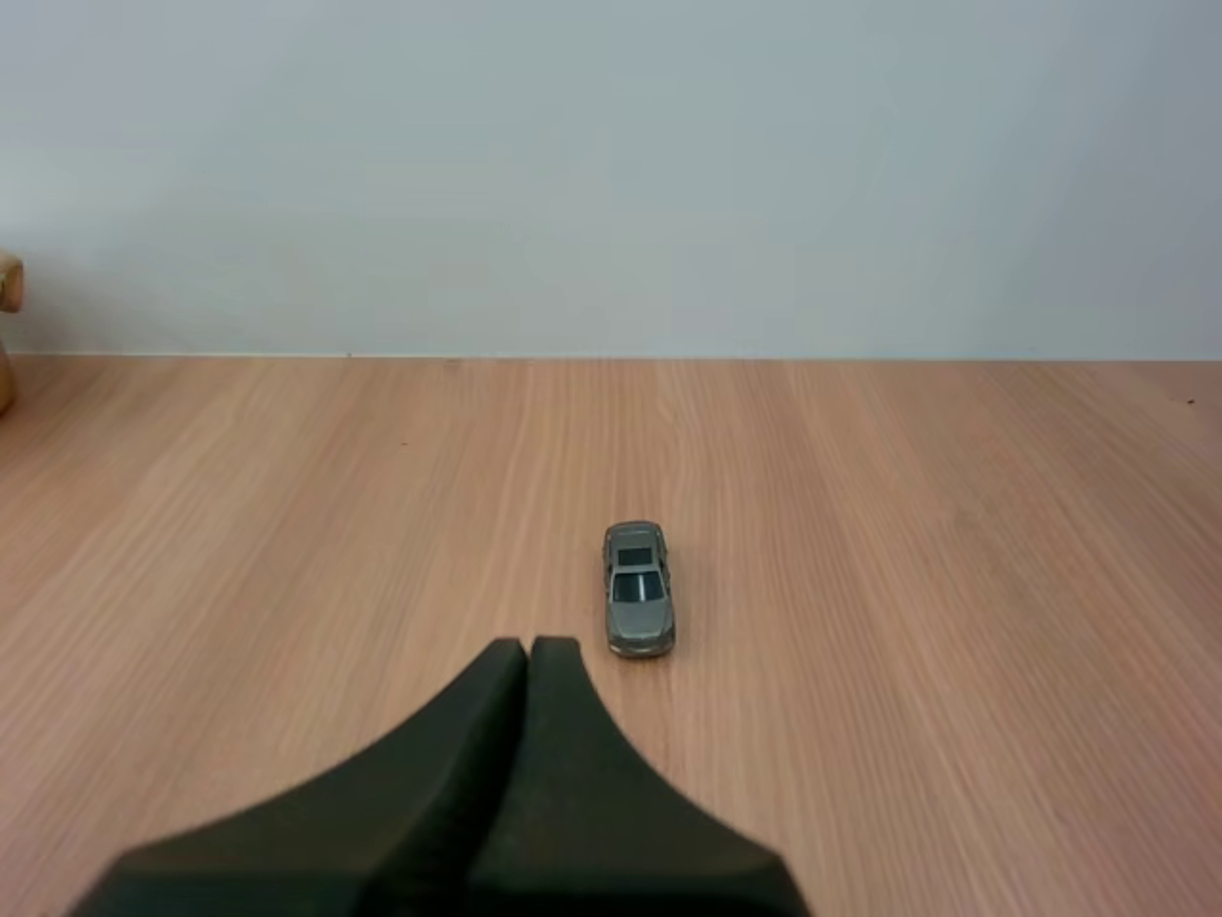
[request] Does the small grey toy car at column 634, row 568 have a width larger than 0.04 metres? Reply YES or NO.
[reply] NO
